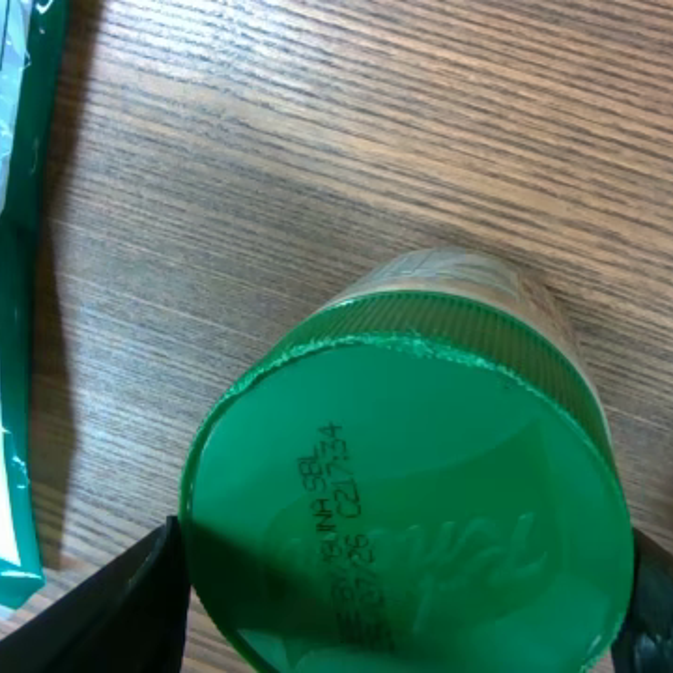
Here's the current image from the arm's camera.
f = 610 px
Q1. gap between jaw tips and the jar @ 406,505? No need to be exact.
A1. Estimated at 2 cm.

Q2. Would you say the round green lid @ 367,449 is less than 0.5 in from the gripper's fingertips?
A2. Nope.

